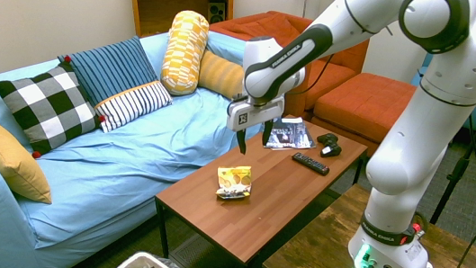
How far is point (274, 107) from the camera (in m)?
1.092
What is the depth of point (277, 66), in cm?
81.9
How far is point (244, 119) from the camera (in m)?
1.034
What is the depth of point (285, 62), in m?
0.805
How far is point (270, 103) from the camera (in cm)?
107.7
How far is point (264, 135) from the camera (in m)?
1.152
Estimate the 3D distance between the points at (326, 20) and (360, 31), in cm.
7.3
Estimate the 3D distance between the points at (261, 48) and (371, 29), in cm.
28.9
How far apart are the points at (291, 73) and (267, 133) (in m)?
0.348
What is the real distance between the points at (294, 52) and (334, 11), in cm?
11.3
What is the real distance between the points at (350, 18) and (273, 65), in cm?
19.0
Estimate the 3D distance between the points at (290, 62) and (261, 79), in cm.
8.4
